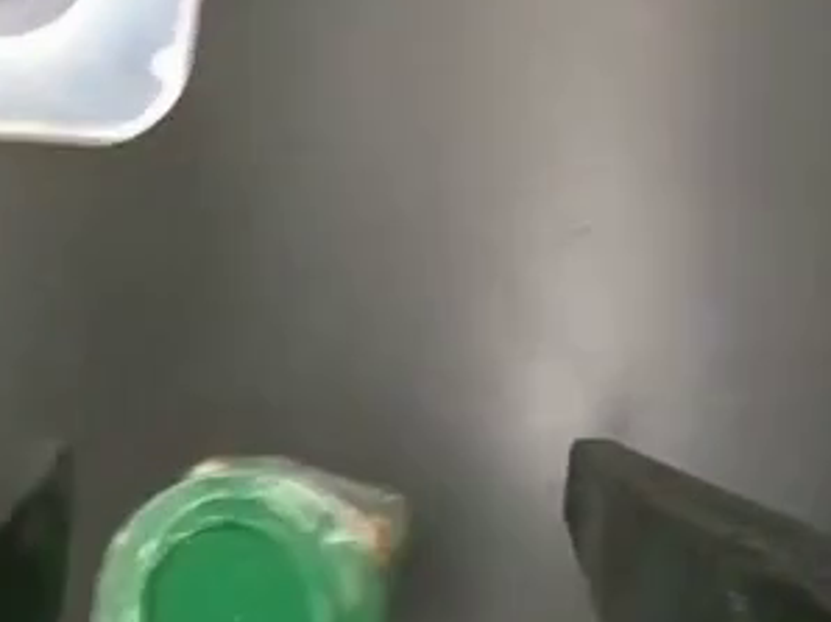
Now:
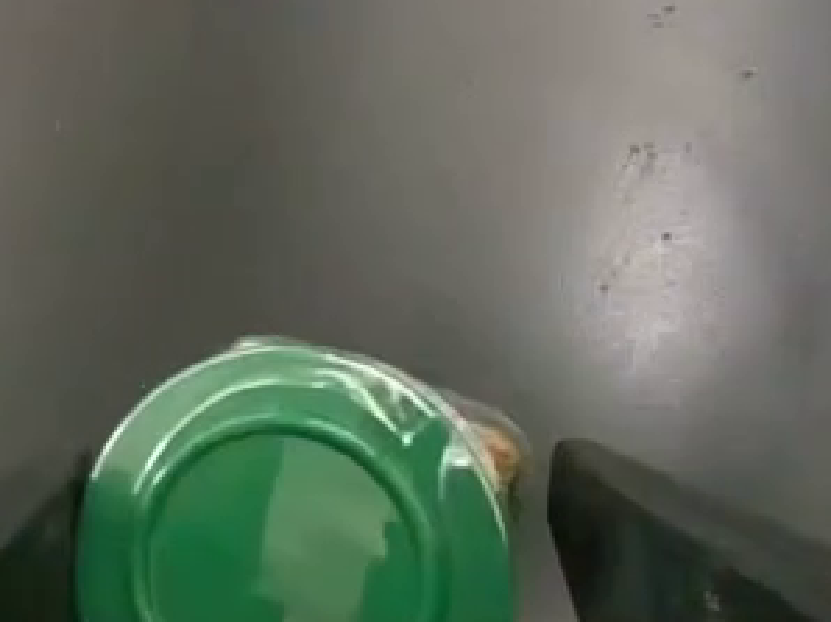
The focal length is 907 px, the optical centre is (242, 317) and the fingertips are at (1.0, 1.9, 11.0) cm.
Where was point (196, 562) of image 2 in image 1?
[188, 614]
